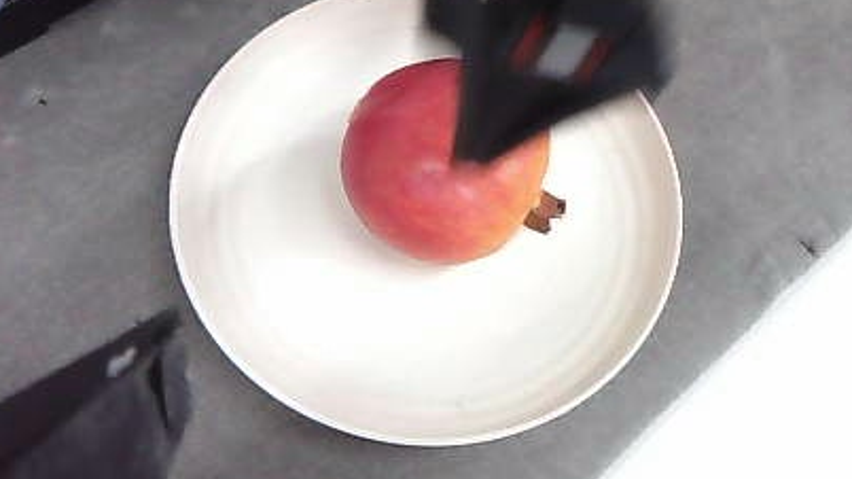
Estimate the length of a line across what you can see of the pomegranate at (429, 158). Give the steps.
Real size ≈ 7.4 cm
Endpoints: (361, 102), (514, 229)
Apparent size = √((514 - 361)² + (229 - 102)²) = 199 px
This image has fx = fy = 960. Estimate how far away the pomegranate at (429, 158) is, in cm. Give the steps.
Depth = focal length × real size / apparent size = 960 × 7.4 / 199 = 35.7 cm
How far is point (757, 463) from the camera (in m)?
0.377
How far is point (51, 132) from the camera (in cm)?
38.9
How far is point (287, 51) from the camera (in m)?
0.408
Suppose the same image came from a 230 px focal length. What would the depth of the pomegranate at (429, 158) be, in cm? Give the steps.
Depth = focal length × real size / apparent size = 230 × 7.4 / 199 = 8.6 cm
